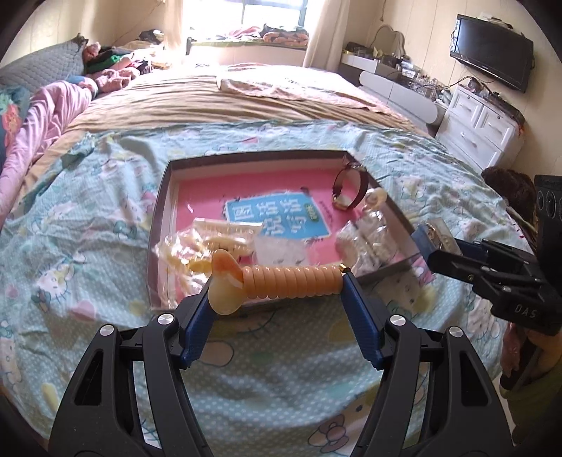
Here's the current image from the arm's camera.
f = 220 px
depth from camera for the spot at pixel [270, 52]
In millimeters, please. From where the picture was taken, the spot at pixel [270, 52] is about 2063mm away.
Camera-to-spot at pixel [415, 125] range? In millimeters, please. In camera coordinates, the spot at pixel [415, 125] has a depth of 759mm.
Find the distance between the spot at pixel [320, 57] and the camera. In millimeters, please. Relative to the camera, the spot at pixel [320, 57] sits at a depth of 2089mm.
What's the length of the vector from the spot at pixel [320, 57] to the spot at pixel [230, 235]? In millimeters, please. The actual distance between the spot at pixel [320, 57] and the spot at pixel [230, 235] is close to 2862mm.
